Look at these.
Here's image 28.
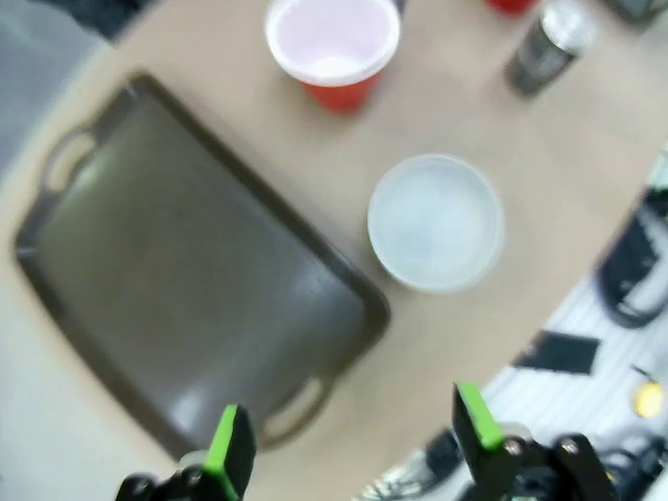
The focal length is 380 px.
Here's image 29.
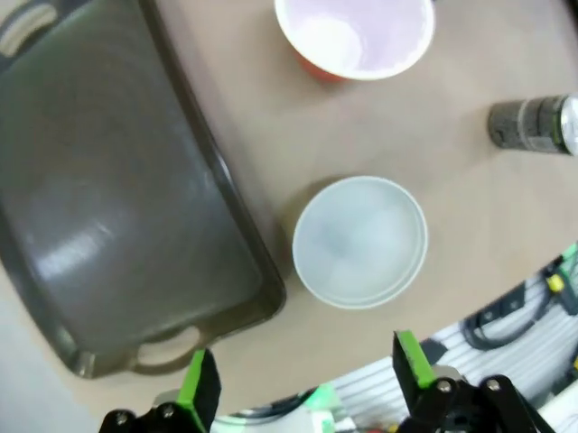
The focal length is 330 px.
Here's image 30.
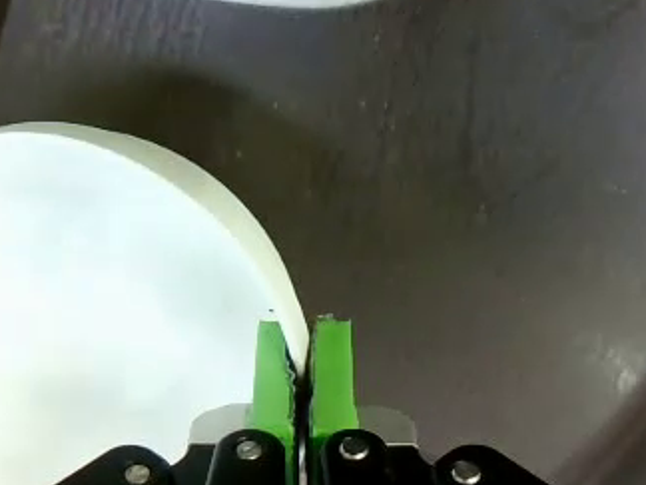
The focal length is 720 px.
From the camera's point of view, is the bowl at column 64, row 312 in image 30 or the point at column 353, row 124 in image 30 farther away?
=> The point at column 353, row 124 in image 30
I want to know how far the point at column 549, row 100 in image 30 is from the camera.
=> 18.6 centimetres
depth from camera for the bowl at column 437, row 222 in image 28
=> 36.0 centimetres
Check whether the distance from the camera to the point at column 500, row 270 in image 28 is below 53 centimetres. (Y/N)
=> Y
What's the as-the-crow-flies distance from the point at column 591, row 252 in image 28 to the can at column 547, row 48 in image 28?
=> 24.0 centimetres
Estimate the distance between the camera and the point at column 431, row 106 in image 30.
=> 18.7 centimetres
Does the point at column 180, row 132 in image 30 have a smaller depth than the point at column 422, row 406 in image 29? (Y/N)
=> N
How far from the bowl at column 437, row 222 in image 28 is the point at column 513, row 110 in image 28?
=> 16.3 centimetres
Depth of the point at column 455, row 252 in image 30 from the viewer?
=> 21.0 centimetres
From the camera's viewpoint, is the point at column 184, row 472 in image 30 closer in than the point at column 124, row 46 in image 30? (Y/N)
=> Y
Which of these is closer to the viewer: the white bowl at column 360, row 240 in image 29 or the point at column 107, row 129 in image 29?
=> The point at column 107, row 129 in image 29
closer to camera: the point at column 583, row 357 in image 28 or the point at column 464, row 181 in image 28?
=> The point at column 464, row 181 in image 28
